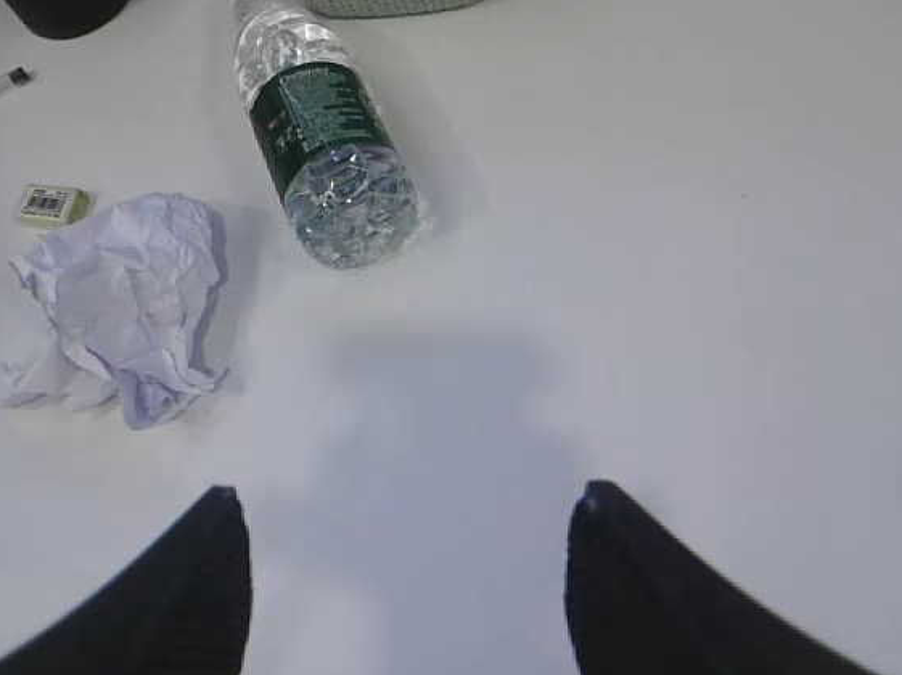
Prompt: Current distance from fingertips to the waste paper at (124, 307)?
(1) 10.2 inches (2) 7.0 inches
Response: (1)

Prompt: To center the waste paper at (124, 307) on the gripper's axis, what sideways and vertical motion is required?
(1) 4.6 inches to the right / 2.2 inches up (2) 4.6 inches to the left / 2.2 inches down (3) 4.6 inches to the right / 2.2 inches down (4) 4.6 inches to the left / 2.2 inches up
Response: (2)

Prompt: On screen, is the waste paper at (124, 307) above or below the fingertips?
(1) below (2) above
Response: (2)

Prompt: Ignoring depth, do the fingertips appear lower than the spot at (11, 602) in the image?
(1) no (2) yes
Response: (1)

